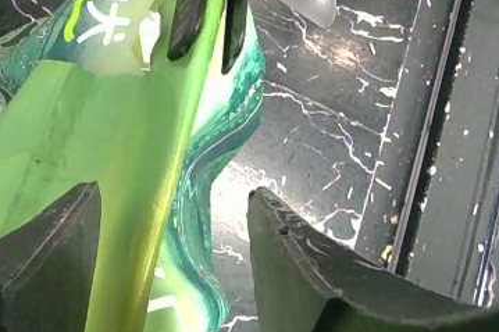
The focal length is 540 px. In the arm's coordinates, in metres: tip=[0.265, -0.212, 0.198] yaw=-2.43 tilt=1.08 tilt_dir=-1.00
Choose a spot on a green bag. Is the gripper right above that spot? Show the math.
Green bag: at (75, 99)
Spot straight below the gripper: (169, 199)
Offset right in the picture ≈ -0.024 m
Offset up in the picture ≈ 0.037 m
Picture right, in the arm's axes = (cos(yaw), sin(yaw)) = (cos(-2.43), sin(-2.43)) = (-0.757, -0.653)
Picture up, in the arm's axes = (-sin(yaw), cos(yaw)) = (0.653, -0.757)
Move = offset right × picture right + offset up × picture up = -0.024 × (-0.757, -0.653) + 0.037 × (0.653, -0.757) = (0.042, -0.012) m
Goal = tip + move = (0.265, -0.212) + (0.042, -0.012) = (0.307, -0.224) m
Length of the move = √(0.042² + (-0.012)²) = 0.044 m
Lined up (within 0.02 m)? 0.044 ≥ 0.02, so no
